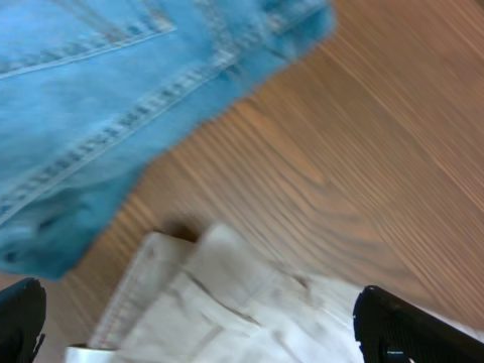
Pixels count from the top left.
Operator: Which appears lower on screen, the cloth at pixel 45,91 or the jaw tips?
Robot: The jaw tips are lower in the image.
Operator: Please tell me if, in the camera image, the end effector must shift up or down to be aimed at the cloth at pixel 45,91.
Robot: For the jaws to point directly at the cloth at pixel 45,91, the camera frame direction is up.
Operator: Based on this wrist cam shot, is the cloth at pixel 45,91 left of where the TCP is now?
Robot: Yes.
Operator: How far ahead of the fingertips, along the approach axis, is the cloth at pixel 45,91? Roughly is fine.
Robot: Moving straight along its axis, the tool tip reaches the level of the cloth at pixel 45,91 after 5 in.
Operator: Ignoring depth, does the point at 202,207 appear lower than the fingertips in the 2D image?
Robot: No.
